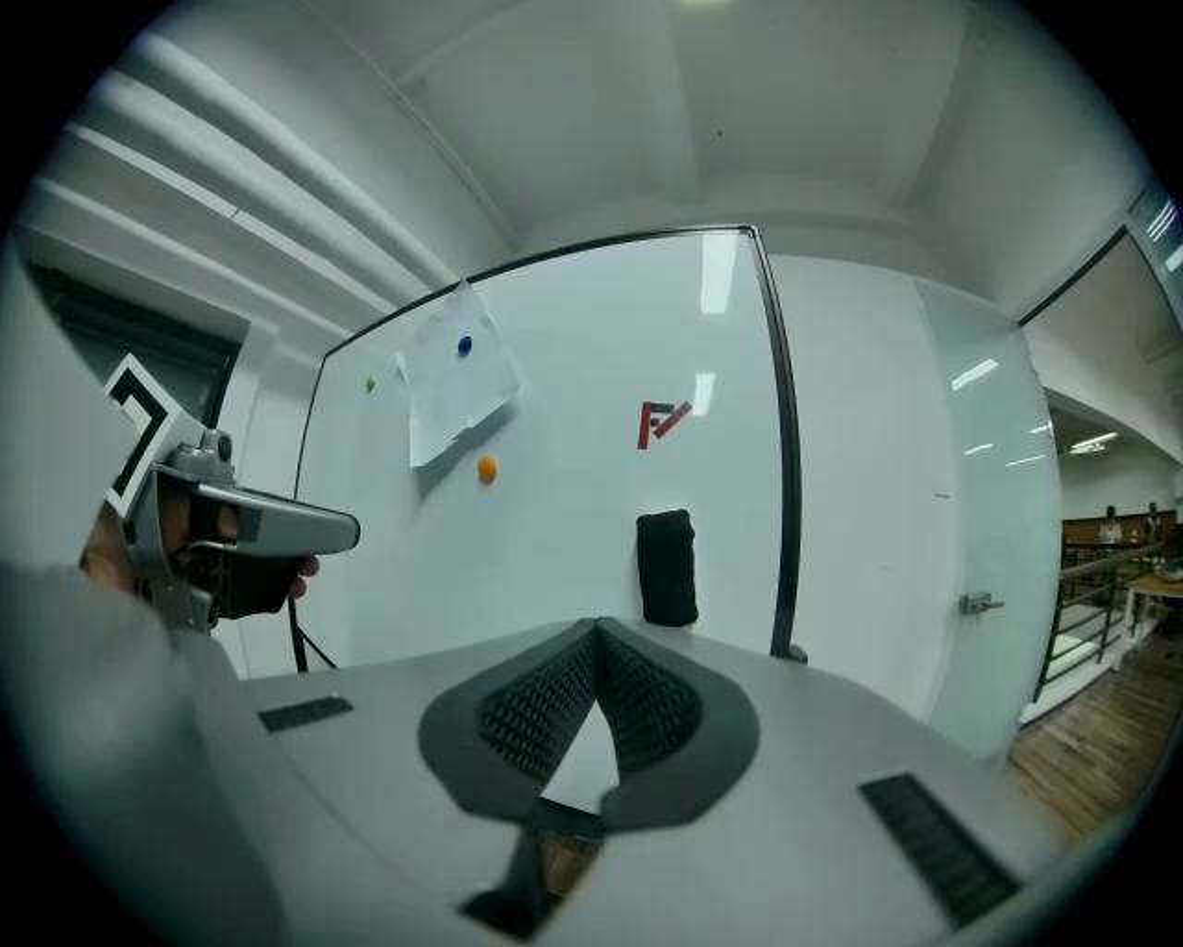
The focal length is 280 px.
Query: Quick one: is the black felt eraser under 0.026 meters wide?
A) No B) Yes
Result: A) No
Query: What's the distance to the black felt eraser from the camera position?
A) 0.264 meters B) 0.154 meters C) 0.452 meters
Result: A) 0.264 meters
Query: If I'm looking through this camera, how far away is the whiteboard?
A) 0.265 meters B) 0.522 meters C) 0.372 meters
Result: C) 0.372 meters
